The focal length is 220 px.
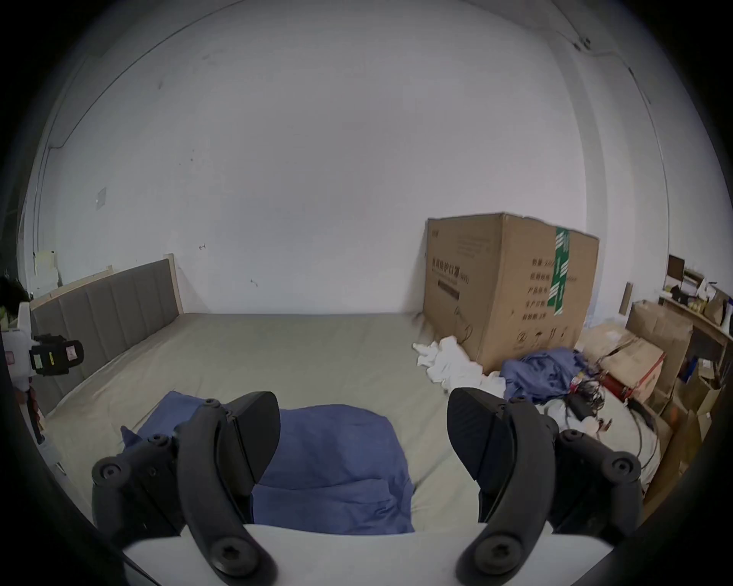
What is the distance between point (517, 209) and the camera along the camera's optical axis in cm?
101.7

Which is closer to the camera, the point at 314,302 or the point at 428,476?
the point at 428,476

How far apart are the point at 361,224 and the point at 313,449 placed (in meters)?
0.94

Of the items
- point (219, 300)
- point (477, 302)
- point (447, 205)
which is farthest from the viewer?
point (219, 300)

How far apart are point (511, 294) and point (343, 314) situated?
80.1 cm

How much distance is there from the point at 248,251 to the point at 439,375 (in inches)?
41.27

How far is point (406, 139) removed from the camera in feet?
2.95

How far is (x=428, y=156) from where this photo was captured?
3.049 feet

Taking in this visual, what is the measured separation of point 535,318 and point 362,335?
648mm

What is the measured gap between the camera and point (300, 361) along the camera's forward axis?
68.4 centimetres

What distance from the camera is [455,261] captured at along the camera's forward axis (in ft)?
2.45

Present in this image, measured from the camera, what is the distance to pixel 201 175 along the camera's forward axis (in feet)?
2.85

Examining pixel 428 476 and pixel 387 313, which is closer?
pixel 428 476

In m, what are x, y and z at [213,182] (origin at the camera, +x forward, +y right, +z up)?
(0.894, -0.835, 0.609)

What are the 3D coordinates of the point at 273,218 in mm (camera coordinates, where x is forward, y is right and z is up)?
(985, -464, 376)

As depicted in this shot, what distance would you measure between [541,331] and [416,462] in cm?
55.6

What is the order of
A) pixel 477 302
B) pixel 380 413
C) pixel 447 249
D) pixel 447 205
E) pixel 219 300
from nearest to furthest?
1. pixel 380 413
2. pixel 477 302
3. pixel 447 249
4. pixel 447 205
5. pixel 219 300

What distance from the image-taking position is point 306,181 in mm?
943

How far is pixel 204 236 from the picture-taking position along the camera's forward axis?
97.3 centimetres

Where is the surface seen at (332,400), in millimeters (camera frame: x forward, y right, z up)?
(519, -89, -280)

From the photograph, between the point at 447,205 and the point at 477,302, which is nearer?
the point at 477,302

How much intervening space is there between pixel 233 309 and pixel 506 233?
51.71 inches

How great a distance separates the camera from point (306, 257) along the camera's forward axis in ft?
3.45
